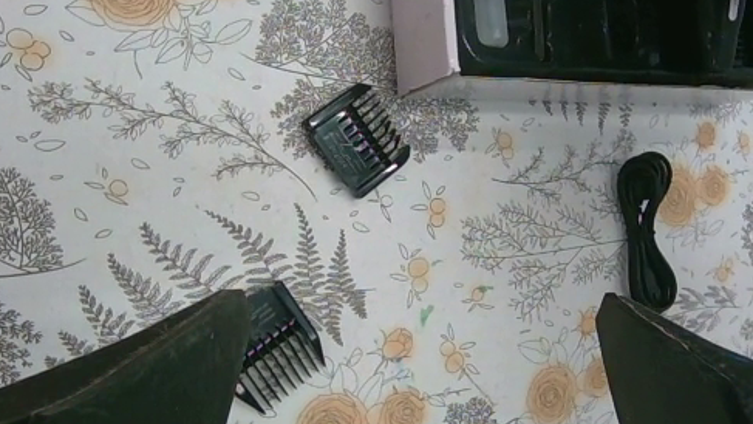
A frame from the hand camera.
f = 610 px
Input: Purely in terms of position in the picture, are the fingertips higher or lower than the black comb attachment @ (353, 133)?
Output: Lower
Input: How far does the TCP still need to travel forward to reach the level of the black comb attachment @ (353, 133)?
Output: Approximately 16cm
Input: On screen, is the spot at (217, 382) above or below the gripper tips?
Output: Below
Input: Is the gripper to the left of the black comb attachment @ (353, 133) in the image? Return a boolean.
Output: False
